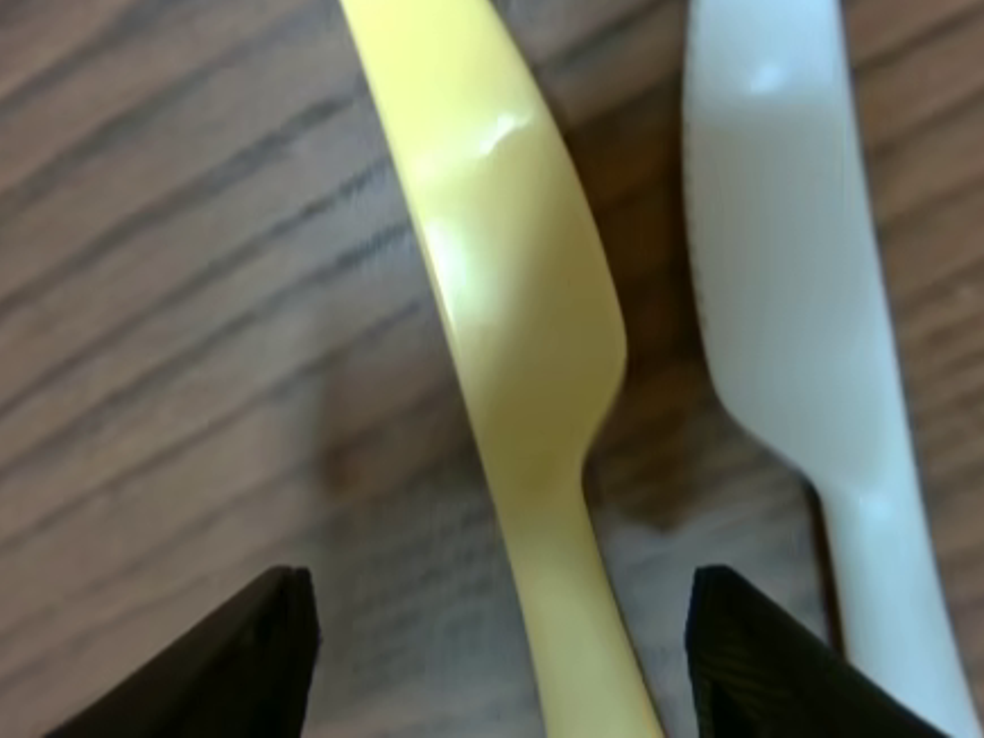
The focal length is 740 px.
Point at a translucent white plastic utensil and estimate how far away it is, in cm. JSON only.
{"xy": [781, 229], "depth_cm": 9.6}
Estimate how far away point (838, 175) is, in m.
0.093
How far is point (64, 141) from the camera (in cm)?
9.9
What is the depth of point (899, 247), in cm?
9.6
